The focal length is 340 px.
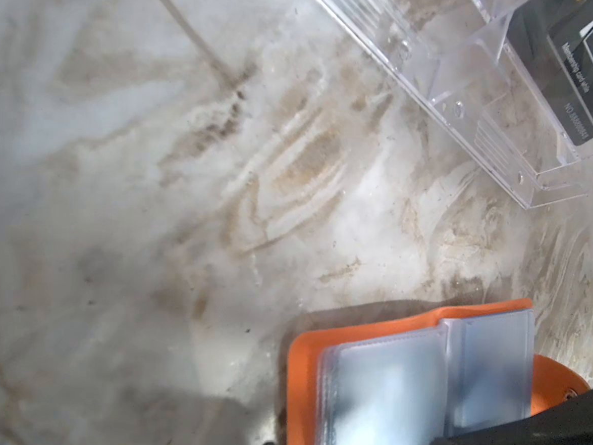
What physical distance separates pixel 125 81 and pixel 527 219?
0.201 m

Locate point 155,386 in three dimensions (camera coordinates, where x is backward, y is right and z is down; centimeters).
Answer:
(-9.0, -3.5, 3.9)

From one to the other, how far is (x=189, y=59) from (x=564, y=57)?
0.469 feet

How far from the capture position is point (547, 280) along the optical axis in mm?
197

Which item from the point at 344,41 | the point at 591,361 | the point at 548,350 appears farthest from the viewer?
the point at 591,361

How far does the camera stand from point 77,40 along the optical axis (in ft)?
0.292

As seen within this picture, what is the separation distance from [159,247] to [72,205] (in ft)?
0.062

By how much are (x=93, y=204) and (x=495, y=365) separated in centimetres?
16.7

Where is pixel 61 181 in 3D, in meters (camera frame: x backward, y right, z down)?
(-0.085, -0.049, -0.007)

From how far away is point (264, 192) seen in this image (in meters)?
0.107

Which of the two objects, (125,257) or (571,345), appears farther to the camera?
(571,345)

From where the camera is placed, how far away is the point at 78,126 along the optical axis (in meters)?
0.088

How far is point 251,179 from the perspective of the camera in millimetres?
105

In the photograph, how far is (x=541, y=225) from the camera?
0.631ft

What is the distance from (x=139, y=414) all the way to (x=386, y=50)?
13.5 centimetres

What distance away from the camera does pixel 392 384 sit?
0.382 ft

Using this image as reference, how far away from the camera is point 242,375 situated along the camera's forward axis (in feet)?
0.328

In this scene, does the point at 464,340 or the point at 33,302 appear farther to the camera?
the point at 464,340

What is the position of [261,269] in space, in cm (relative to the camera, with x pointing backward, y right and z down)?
(-10.5, -1.0, 1.4)

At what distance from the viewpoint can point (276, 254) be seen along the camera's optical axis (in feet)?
0.352

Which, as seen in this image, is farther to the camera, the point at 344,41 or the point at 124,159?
the point at 344,41

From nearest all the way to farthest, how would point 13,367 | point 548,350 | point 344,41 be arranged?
1. point 13,367
2. point 344,41
3. point 548,350

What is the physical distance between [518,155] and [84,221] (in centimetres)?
19.6
